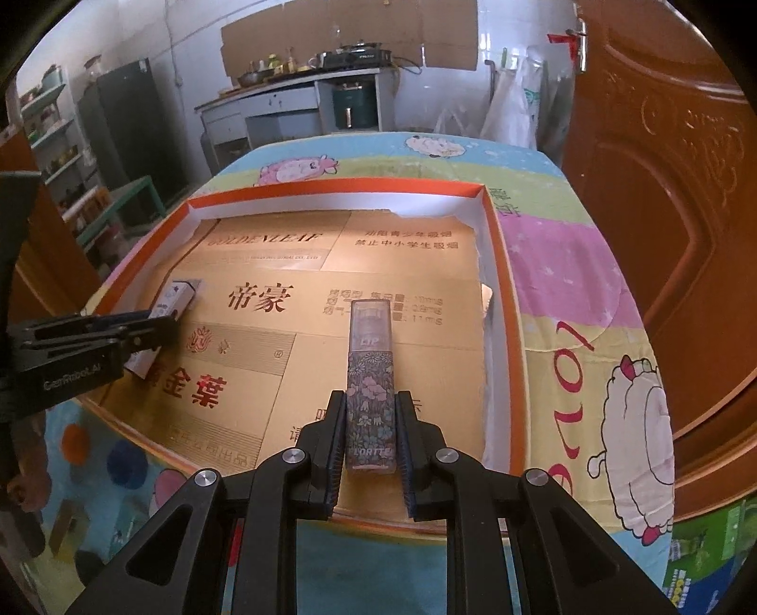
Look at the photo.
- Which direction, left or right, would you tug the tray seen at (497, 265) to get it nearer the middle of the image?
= left
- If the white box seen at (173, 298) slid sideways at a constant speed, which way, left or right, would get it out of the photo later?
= right
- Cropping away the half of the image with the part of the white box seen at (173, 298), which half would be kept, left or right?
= right
